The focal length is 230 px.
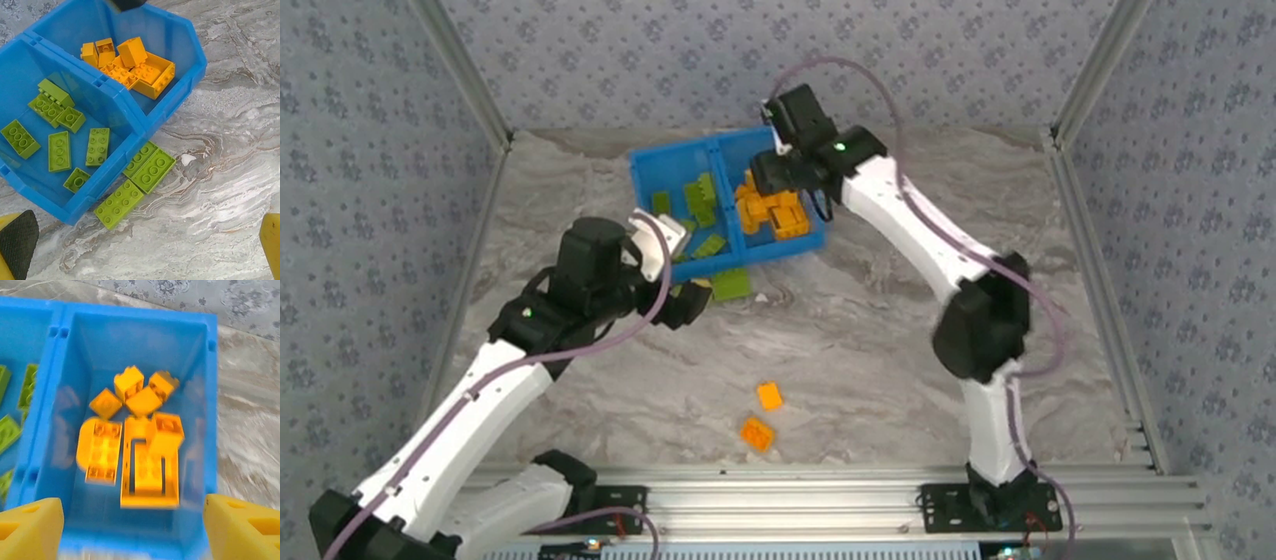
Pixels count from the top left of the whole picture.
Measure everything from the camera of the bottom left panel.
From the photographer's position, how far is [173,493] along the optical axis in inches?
10.14

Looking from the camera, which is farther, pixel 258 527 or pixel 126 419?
pixel 126 419

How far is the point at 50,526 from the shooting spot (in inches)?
3.14

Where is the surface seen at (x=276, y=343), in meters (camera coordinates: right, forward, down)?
(0.210, 0.357, -0.118)

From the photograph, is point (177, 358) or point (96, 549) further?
point (177, 358)

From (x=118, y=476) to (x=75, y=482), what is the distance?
55 millimetres

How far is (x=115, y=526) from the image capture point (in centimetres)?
26.9

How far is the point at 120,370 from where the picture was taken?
31.8 cm

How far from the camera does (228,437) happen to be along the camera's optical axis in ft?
1.017

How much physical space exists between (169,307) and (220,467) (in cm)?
26.9

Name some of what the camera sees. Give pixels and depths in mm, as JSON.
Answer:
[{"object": "orange legos", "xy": [137, 450], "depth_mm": 275}]

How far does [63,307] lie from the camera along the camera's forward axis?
22.3cm

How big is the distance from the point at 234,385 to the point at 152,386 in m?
0.125

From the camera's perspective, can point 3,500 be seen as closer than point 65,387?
No

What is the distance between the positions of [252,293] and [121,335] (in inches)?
7.93

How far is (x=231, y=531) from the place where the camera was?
0.071m

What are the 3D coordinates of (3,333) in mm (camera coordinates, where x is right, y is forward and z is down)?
(-163, 263, -104)

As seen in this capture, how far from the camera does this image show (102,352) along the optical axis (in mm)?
282
